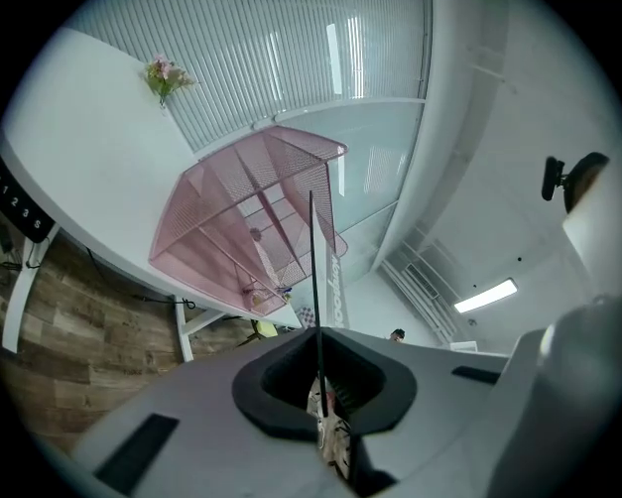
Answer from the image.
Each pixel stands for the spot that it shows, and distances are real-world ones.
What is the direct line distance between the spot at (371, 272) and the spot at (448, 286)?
about 1.76 m
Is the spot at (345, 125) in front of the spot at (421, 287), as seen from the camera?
yep
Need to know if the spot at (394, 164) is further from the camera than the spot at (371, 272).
nope
